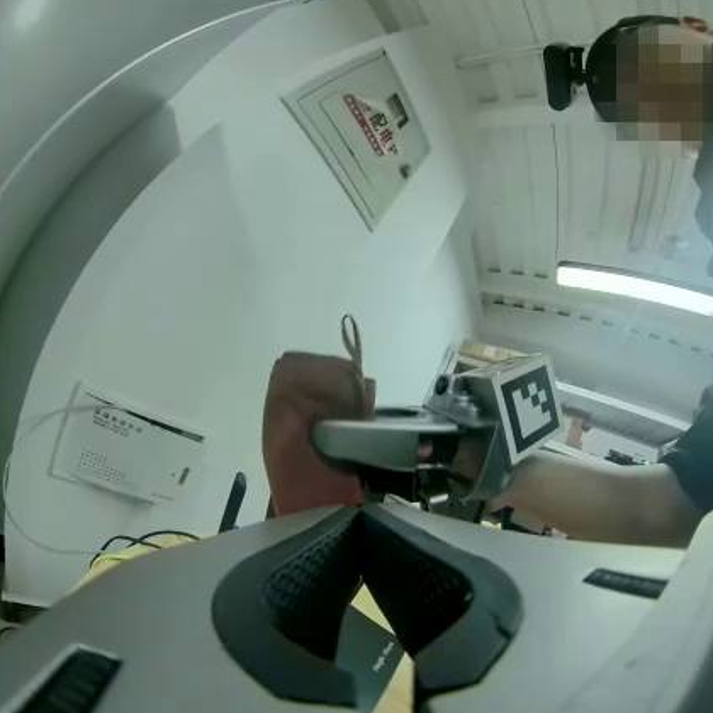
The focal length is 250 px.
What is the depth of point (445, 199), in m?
1.07
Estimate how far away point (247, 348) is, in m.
0.60
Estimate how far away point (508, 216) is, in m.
1.68
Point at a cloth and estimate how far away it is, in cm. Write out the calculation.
Pixel: (309, 387)
Endpoints: (263, 416), (370, 416)
Apparent size = 370 - 263 = 107 px
Actual size ≈ 7.8 cm
Distance from the camera = focal length * actual size / apparent size = 250 * 7.8 / 107 = 18.2 cm
